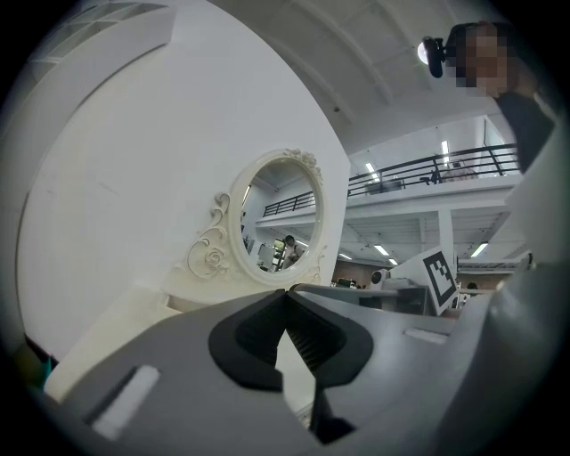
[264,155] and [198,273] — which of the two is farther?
[264,155]

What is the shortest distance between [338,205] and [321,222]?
304 mm

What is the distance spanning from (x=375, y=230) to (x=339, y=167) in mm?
3658

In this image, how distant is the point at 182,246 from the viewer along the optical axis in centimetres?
40.4

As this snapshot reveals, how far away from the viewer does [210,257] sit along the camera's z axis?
412 millimetres

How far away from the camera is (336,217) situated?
36.26 inches

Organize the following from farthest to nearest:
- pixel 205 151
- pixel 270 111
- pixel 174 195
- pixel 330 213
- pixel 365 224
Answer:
1. pixel 365 224
2. pixel 330 213
3. pixel 270 111
4. pixel 205 151
5. pixel 174 195

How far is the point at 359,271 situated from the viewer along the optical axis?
567.3cm

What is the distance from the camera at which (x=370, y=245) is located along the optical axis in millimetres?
4697

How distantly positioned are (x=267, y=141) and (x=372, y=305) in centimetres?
75.3

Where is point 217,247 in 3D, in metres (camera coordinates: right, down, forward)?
(-0.235, 0.069, 0.445)

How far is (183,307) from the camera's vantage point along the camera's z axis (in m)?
0.271

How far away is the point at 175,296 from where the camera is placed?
260 millimetres

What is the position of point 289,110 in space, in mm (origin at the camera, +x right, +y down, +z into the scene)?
(31, -773, 720)

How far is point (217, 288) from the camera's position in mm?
436

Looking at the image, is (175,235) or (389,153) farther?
(389,153)

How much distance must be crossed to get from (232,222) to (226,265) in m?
0.162

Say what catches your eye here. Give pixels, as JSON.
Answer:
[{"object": "mirror", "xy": [280, 218]}]
